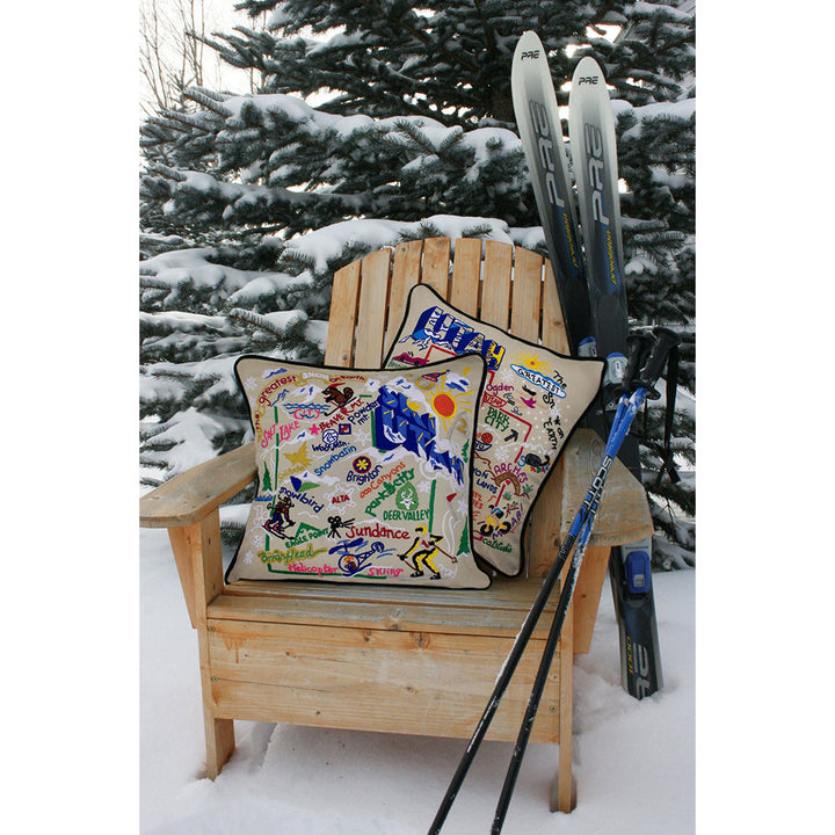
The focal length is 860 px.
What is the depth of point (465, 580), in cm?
166.9
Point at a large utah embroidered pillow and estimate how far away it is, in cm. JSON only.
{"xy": [503, 416], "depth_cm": 183.4}
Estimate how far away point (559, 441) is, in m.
1.812
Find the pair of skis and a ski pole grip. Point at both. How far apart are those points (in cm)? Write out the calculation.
Pair of skis: pixel (590, 291), depth ≈ 216.7 cm
Ski pole grip: pixel (656, 360), depth ≈ 159.1 cm
Difference across the image ≈ 21.2 cm
Depth difference = 216.7 - 159.1 = 57.6 cm
Distance = √(difference across the image² + depth difference²) = √(21.2² + 57.6²) = 61.4 cm
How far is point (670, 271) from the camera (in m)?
2.602
